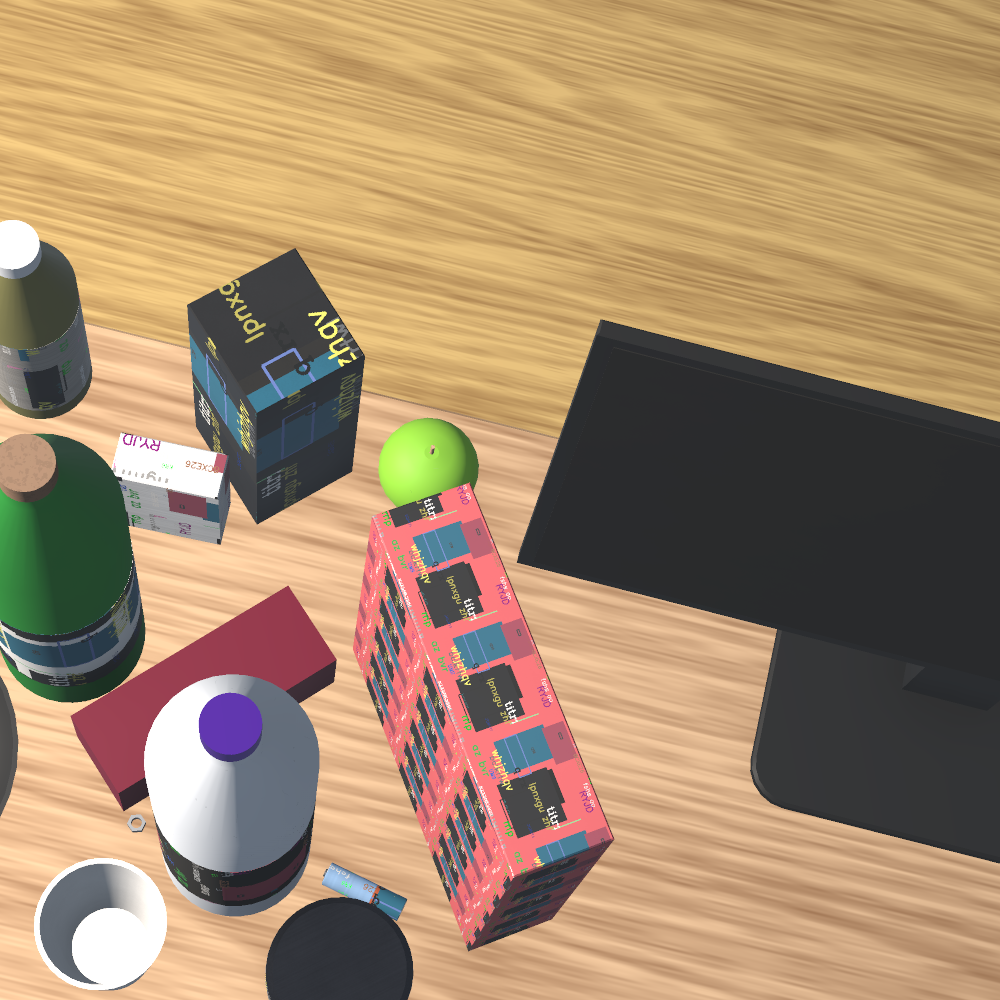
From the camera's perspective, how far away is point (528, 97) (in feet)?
8.692

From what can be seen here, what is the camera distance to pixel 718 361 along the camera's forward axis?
1050 mm

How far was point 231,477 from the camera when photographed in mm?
1461

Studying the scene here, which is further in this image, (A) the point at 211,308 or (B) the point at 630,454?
(A) the point at 211,308

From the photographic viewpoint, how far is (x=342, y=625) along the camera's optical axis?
1.452 metres

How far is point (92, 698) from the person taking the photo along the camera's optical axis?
1.420 meters

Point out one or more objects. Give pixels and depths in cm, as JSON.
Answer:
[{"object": "block", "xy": [233, 648], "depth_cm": 138.5}, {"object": "battery", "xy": [363, 890], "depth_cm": 138.7}]

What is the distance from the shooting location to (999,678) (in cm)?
136.7

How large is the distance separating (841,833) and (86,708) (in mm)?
463

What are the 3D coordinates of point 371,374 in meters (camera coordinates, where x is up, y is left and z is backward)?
(0.135, 0.138, -2.524)

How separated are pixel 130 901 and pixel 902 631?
1.539ft

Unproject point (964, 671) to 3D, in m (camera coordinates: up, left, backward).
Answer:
(-0.100, -0.271, -1.370)

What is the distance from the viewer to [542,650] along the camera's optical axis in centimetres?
145.9

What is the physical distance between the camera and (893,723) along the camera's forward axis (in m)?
1.456

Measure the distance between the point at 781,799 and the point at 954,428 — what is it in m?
0.437

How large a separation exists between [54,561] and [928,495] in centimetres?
43.6

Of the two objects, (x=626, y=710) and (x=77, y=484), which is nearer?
(x=77, y=484)

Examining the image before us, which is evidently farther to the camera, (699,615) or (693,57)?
(693,57)
